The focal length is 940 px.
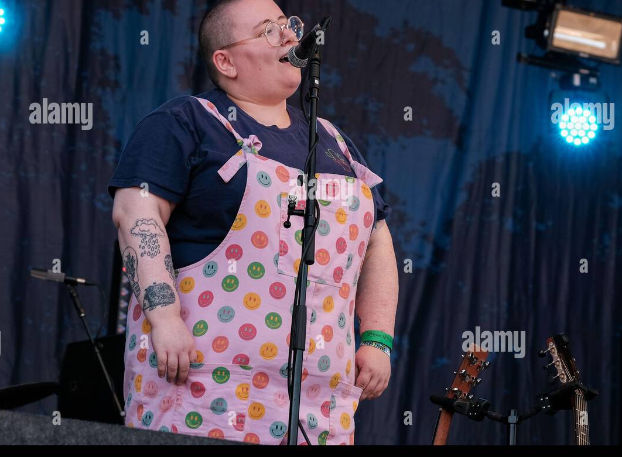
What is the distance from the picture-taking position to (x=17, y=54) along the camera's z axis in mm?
4494

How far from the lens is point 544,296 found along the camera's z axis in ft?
16.4

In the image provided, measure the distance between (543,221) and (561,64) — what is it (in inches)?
33.6

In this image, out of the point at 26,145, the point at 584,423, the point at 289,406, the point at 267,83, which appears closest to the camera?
the point at 289,406

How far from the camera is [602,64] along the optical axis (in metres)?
5.30

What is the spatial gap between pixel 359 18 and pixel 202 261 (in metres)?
3.18

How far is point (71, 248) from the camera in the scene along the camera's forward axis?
446 cm

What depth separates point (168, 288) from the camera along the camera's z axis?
2.02m

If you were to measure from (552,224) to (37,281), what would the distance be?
269 cm

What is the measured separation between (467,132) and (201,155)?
310 cm

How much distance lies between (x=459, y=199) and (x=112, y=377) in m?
2.15

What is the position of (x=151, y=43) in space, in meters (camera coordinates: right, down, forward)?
(-0.79, -0.92, 4.65)

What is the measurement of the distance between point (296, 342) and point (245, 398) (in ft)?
0.72

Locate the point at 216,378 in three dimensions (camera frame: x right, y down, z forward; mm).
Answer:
(-202, 322, 2012)

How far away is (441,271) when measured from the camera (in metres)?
4.90

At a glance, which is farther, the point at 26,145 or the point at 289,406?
the point at 26,145

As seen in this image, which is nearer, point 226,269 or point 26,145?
point 226,269

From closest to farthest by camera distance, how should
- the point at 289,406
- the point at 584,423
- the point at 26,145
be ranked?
the point at 289,406
the point at 584,423
the point at 26,145

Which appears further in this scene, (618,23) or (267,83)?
(618,23)

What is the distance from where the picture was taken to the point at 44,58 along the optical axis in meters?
4.53

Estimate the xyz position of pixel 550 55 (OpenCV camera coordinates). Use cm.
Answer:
(129, -93, 503)

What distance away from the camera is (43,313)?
440 centimetres

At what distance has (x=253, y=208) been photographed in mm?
2109
